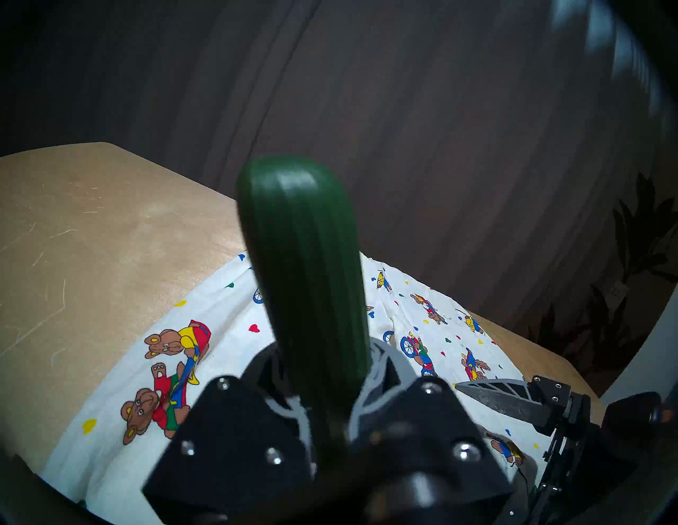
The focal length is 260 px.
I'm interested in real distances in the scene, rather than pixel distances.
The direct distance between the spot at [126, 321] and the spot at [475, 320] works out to 544 millimeters.
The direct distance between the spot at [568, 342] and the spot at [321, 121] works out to 1456 millimeters.
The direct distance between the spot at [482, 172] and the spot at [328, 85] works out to 701 millimeters.
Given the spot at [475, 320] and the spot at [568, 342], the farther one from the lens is the spot at [568, 342].
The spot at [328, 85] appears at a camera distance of 913 millimeters.
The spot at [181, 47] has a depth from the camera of 844 millimeters.
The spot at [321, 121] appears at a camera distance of 963 millimeters.
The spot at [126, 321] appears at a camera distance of 159 millimeters.
